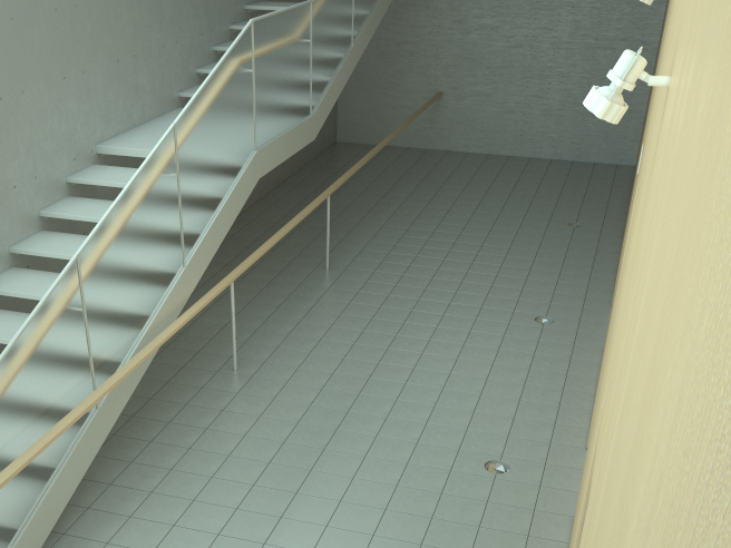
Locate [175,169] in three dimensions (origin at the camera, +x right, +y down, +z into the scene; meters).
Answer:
(-1.37, -0.72, 7.10)

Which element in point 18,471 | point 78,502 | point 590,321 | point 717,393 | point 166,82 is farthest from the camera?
point 166,82

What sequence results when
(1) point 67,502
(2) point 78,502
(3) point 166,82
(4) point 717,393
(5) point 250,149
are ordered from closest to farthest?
(4) point 717,393
(1) point 67,502
(2) point 78,502
(5) point 250,149
(3) point 166,82

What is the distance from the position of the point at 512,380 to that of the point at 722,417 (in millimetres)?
7977

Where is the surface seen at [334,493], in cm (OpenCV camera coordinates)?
(-21, 151, 648)

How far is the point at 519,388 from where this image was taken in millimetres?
8143

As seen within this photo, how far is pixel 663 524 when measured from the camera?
0.57m

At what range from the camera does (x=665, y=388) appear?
0.77 m

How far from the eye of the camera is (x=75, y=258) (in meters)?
5.81

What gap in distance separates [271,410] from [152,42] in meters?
4.21

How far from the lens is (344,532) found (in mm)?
6040

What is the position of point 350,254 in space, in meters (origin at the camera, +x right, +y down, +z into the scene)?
(-0.18, -0.20, 11.25)

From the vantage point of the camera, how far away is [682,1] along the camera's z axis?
3233mm

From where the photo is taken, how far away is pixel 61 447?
5.79m

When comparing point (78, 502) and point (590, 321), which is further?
point (590, 321)

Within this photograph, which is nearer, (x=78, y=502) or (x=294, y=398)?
(x=78, y=502)

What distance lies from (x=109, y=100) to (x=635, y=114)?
28.4ft

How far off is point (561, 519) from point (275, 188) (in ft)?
27.4

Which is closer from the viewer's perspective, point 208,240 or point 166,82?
point 208,240

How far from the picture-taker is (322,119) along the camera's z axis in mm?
10325

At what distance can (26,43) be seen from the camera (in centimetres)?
787

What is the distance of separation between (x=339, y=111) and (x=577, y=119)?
3.72m

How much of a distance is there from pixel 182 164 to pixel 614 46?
941cm
